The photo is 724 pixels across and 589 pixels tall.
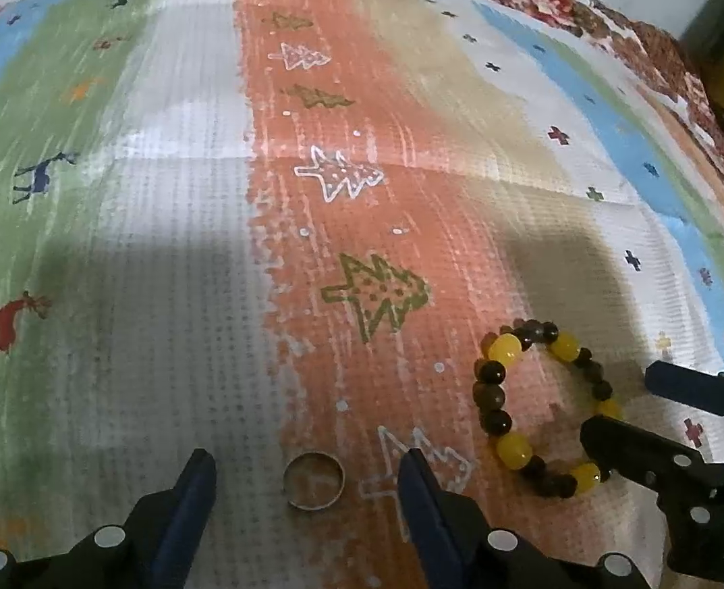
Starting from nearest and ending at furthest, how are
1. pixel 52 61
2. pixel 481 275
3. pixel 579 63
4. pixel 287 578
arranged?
pixel 287 578, pixel 481 275, pixel 52 61, pixel 579 63

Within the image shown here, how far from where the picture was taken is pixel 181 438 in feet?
0.361

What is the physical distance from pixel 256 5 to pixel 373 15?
10.8 centimetres

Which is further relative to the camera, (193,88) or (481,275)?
(193,88)

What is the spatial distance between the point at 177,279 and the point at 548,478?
0.156 meters

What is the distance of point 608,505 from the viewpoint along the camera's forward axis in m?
0.140

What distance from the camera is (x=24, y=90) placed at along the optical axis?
18.0cm

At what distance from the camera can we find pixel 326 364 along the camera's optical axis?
0.137 meters

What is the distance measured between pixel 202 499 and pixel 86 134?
0.185 meters

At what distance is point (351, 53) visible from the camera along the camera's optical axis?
0.272m

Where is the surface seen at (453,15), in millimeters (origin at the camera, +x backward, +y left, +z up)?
(-402, -118, 331)

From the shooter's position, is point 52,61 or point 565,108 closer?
point 52,61

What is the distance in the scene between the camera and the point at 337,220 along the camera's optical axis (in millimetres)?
173

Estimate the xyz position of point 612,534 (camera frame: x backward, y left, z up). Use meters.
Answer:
(-0.133, -0.113, -0.095)

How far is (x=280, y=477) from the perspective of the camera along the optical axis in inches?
4.45

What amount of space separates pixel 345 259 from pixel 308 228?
2.0cm

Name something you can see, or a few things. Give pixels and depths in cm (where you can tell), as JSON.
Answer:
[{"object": "striped mat", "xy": [179, 196], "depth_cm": 15.8}, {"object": "ring", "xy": [315, 481]}]

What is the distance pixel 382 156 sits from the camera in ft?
0.676
